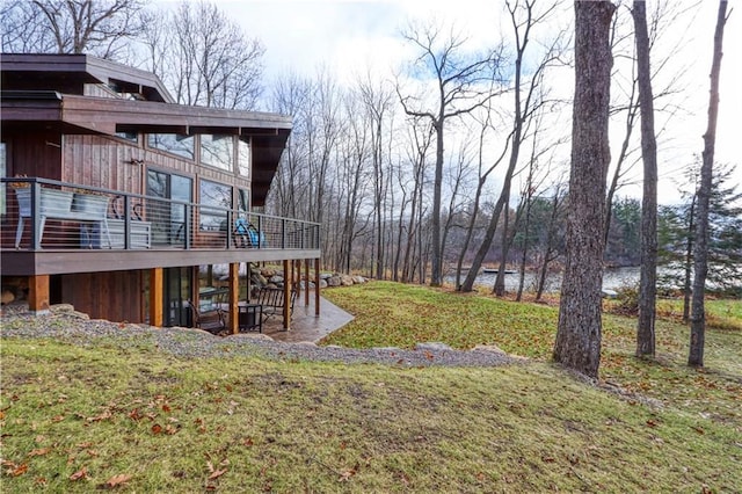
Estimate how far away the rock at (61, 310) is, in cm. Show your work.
Edge pixels: (48, 309), (74, 309)
Real span ≈ 38.0 cm
Span in the image = 74 - 48 = 26 px
Focal length ≈ 340 px
Distance = focal length · real span / span in the image = 340 · 38.0 / 26 = 496.9 cm
